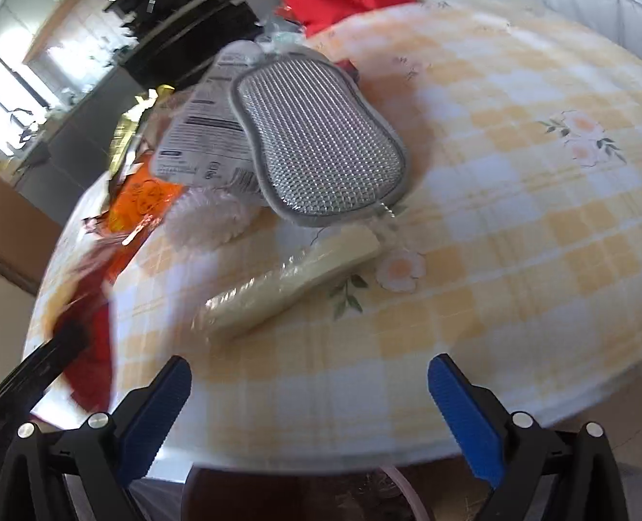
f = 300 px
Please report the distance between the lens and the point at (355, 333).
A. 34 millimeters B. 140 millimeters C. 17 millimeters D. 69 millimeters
B
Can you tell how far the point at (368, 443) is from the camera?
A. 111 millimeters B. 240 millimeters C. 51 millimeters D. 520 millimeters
A
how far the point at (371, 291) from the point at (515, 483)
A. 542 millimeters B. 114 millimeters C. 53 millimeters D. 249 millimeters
B
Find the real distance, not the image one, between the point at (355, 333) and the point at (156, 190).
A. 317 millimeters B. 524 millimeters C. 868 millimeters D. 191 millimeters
D
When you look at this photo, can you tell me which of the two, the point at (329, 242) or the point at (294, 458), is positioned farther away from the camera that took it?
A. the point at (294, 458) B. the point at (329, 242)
B
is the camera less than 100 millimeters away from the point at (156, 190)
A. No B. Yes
A
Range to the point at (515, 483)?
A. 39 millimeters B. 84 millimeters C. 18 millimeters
A
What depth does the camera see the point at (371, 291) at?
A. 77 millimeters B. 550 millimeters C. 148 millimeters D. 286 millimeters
C
